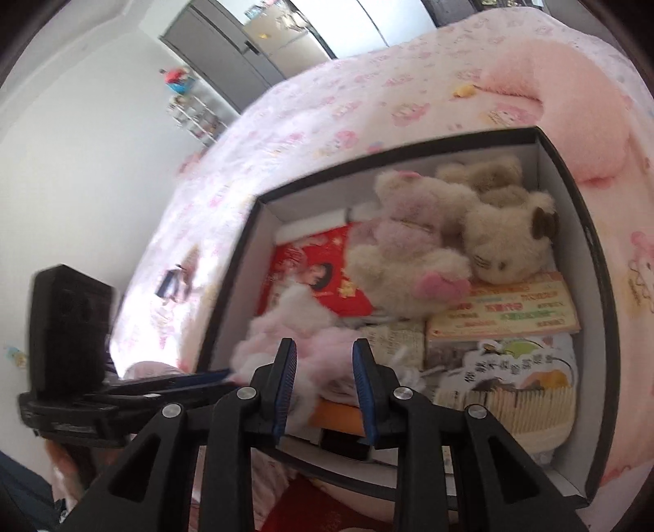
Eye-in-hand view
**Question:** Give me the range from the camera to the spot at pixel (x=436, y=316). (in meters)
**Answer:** Its depth is about 0.154 meters.

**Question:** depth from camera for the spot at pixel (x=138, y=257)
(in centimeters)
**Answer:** It's about 179.0 centimeters away.

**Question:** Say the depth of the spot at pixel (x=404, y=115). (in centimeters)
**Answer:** Roughly 37.3 centimeters.

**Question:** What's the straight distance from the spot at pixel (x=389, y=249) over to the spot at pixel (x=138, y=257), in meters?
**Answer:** ~2.358 meters

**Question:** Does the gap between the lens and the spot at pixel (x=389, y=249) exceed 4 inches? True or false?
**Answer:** True

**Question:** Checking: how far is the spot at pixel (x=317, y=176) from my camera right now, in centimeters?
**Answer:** 23.1 centimeters or so.

